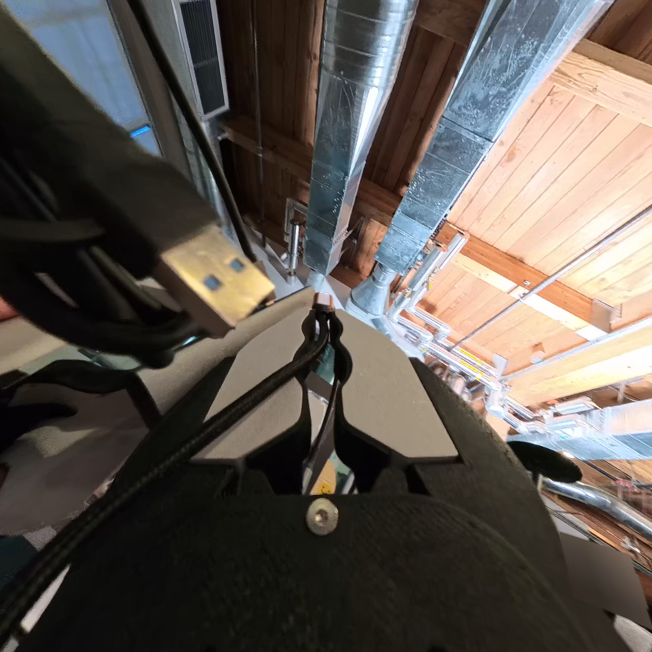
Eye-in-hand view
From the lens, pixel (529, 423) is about 2.7m away.
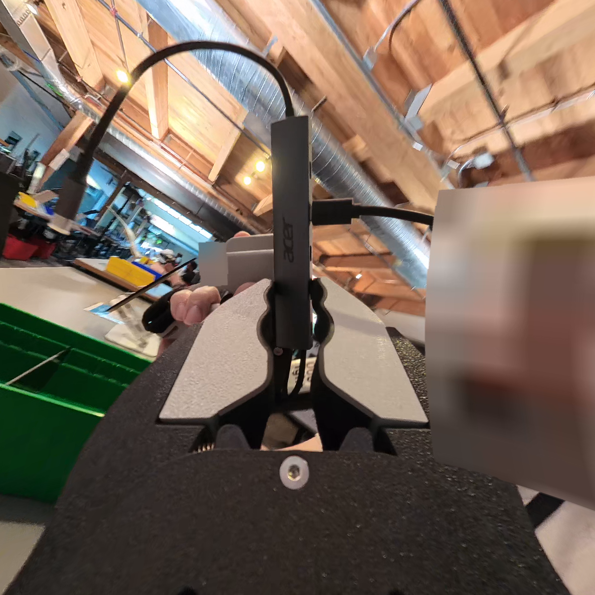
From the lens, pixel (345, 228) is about 4.7m away.
